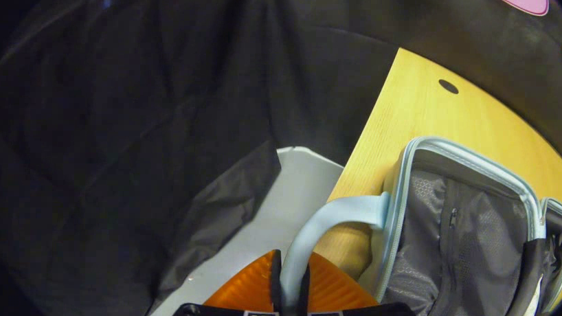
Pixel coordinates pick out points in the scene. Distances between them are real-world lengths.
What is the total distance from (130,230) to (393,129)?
2.027ft

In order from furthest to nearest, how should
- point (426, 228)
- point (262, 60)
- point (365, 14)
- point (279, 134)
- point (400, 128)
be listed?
1. point (279, 134)
2. point (262, 60)
3. point (365, 14)
4. point (400, 128)
5. point (426, 228)

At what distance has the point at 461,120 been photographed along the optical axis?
0.306 metres

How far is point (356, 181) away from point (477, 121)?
0.346 metres

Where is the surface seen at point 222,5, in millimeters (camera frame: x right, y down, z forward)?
(-143, -407, 384)

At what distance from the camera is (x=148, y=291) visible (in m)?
0.482

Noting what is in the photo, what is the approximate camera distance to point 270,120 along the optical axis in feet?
2.637

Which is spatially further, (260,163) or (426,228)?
(260,163)

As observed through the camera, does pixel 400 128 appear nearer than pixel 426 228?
No

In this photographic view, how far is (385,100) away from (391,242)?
27.8 centimetres

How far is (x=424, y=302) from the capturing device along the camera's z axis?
114mm

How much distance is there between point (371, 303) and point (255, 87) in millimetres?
669

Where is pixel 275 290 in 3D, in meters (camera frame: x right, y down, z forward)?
(-0.003, 0.073, 0.089)

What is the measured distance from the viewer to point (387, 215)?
152mm

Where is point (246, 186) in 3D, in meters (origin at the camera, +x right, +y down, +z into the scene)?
(-0.116, 0.109, 0.733)

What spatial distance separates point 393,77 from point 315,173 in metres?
0.545

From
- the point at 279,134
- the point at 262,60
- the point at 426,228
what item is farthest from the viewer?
the point at 279,134

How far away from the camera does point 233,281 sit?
9.6cm

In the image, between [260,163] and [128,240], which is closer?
[128,240]

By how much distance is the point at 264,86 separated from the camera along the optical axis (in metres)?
0.678

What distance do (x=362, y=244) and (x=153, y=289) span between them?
705mm

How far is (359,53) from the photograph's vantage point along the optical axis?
0.528m

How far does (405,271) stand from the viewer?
0.443ft
